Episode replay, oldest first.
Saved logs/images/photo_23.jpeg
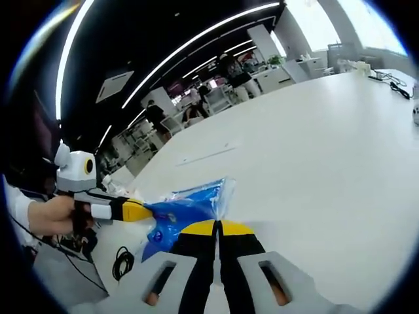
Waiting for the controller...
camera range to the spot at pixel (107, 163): 14.8 feet
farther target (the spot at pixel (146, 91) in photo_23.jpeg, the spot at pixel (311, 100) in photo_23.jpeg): the spot at pixel (146, 91) in photo_23.jpeg
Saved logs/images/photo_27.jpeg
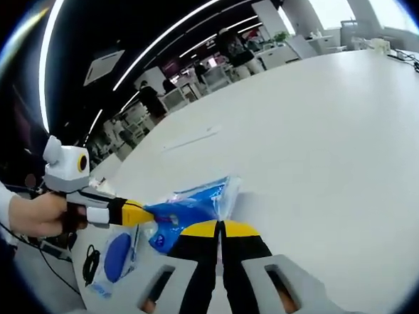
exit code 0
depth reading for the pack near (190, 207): 0.6 feet
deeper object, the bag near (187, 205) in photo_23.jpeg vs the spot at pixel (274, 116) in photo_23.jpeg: the spot at pixel (274, 116) in photo_23.jpeg
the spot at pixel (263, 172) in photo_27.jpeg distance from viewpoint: 0.7 feet
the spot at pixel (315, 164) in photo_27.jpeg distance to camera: 0.5 feet
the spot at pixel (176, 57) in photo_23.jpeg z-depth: 12.4 feet
